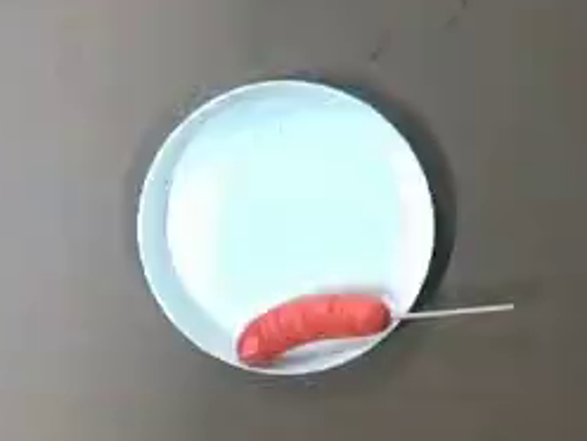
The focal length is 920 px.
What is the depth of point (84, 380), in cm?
61.1
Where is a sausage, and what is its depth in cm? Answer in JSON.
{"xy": [299, 321], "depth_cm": 56.8}
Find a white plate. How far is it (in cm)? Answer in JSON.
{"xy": [287, 190], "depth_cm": 58.1}
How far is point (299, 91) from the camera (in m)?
0.562
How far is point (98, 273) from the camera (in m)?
0.599
